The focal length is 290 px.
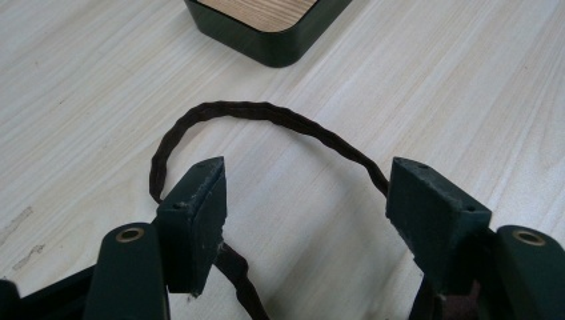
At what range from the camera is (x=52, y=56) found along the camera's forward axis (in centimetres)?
22.7

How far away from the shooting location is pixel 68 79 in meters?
0.21

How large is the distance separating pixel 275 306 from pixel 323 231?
43mm

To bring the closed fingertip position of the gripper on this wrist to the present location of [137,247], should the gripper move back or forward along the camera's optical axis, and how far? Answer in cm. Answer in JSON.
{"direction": "back", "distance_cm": 4.9}

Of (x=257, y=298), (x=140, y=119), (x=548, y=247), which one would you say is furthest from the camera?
(x=140, y=119)

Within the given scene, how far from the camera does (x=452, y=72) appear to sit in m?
0.18

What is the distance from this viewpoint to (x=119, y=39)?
227mm

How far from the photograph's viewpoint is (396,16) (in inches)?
8.23

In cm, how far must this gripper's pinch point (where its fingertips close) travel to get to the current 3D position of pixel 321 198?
4.9

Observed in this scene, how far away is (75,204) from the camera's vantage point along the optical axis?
0.17m

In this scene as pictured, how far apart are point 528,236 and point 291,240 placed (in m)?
0.10

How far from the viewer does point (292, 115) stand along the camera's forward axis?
0.18 metres

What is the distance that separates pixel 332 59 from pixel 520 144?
121 millimetres

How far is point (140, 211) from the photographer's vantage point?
0.540 ft

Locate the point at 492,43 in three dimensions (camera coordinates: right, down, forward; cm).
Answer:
(14.1, -7.7, 19.0)

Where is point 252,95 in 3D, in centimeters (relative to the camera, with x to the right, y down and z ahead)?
(-1.9, -4.2, 19.1)

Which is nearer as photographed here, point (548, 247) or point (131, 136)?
point (548, 247)

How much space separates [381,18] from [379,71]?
1.98 inches

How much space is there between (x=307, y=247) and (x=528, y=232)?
98mm

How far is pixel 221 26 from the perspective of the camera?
0.20m

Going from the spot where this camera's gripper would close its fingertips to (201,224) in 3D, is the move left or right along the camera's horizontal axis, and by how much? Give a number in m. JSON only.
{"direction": "left", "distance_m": 0.032}

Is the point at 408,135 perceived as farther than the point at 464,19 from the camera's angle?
No

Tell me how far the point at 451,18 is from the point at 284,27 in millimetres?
119

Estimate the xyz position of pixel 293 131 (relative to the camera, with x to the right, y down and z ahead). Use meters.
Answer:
(0.008, -0.017, 0.177)

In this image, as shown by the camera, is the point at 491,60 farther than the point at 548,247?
Yes

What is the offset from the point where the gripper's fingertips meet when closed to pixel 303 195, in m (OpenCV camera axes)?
(0.001, 0.013, 0.047)

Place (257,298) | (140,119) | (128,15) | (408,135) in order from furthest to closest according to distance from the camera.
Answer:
(128,15), (140,119), (408,135), (257,298)
